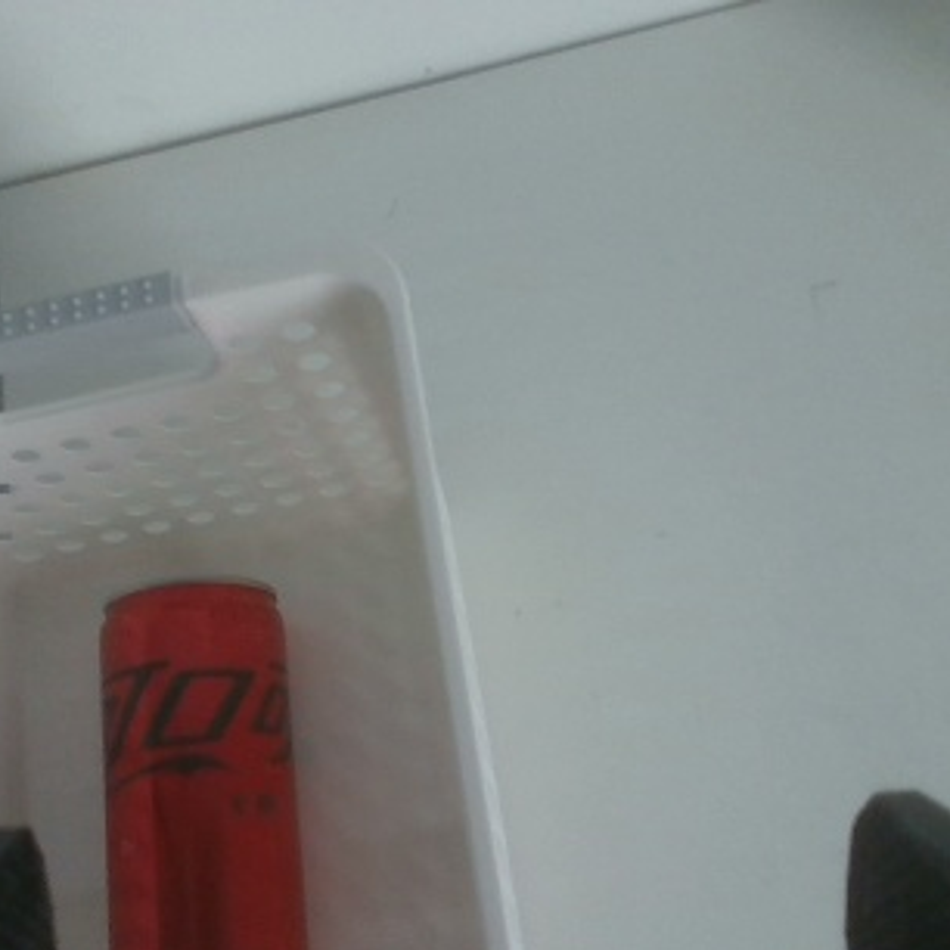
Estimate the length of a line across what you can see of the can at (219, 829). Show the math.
Real size ~ 5.5 cm
Edges: (109, 834), (298, 827)
Size in the image = sqrt((298 - 109)**2 + (834 - 827)**2) = 189 px
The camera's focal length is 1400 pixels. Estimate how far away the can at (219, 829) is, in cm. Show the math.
Depth = focal length * real size / size in the image = 1400 * 5.5 / 189 = 40.7 cm
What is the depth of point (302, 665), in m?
0.454
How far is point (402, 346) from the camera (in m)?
0.330
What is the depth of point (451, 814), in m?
0.429
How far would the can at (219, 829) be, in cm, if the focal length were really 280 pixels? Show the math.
Depth = focal length * real size / size in the image = 280 * 5.5 / 189 = 8.1 cm
